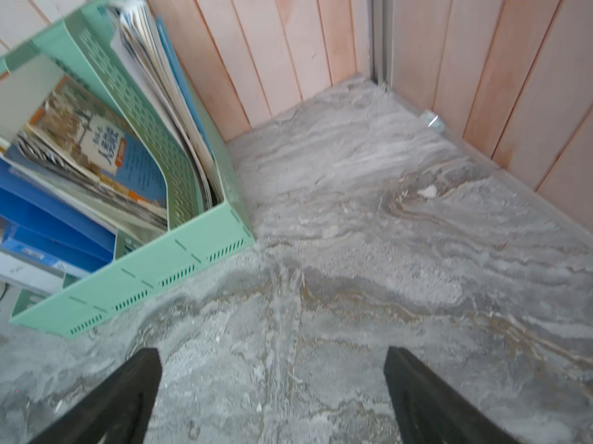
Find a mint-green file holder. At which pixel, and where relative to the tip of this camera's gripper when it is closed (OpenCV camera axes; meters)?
(149, 285), offset (-0.205, 0.035, 0.246)

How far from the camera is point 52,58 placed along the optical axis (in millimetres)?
322

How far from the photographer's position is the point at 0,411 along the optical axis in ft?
1.093

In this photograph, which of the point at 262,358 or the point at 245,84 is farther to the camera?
the point at 245,84

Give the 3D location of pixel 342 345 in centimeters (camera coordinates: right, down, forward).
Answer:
(4.7, 12.0, 26.7)

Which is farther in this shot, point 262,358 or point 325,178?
point 325,178

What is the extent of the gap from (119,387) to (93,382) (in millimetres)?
374

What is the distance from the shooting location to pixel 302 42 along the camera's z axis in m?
0.460

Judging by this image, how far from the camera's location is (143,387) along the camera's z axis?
0.079 m

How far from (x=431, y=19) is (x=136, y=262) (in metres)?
0.526

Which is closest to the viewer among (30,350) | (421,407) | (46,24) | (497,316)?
(421,407)

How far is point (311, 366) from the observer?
263 mm

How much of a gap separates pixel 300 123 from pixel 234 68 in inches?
6.14

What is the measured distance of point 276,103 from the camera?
1.708ft

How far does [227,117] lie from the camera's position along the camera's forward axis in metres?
0.508

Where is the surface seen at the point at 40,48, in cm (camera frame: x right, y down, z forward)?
(-36.0, -22.8, 31.3)

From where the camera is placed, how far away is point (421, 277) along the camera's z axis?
0.282m

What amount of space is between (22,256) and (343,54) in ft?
1.983
